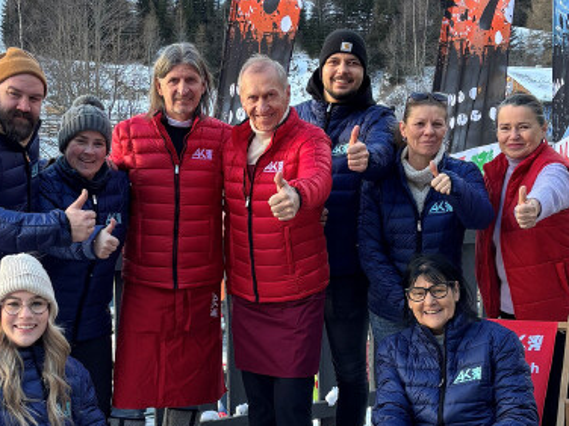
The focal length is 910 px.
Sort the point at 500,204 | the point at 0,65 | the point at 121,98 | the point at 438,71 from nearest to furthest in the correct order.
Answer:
the point at 0,65 < the point at 500,204 < the point at 438,71 < the point at 121,98

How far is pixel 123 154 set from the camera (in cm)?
356

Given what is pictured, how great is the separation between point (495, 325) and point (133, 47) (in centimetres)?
5551

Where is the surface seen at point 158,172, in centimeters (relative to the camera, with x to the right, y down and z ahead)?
(-49, -15, 350)

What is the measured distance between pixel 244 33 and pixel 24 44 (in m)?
40.7

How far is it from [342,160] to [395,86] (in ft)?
200

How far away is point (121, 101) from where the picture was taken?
41317 mm

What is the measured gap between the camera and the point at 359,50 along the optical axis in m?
3.80

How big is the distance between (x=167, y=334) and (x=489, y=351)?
123cm

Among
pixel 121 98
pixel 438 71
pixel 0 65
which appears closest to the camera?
pixel 0 65

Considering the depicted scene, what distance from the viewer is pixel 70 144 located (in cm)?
335

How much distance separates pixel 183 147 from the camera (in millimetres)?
3543

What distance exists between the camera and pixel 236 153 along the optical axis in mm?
3520

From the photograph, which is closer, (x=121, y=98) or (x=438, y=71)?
(x=438, y=71)

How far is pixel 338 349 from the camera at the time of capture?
3.86 metres

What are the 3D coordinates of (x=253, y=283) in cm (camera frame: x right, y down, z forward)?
(-12, 27, 352)

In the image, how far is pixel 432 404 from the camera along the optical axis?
316 cm

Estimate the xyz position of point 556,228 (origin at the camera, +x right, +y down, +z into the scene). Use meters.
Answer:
(1.05, 0.06, 3.61)

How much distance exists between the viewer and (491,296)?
12.7 ft

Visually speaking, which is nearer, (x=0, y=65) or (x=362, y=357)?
(x=0, y=65)

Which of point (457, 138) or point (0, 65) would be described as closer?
point (0, 65)

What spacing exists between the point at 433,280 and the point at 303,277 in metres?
0.53

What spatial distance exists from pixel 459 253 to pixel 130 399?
1.43m
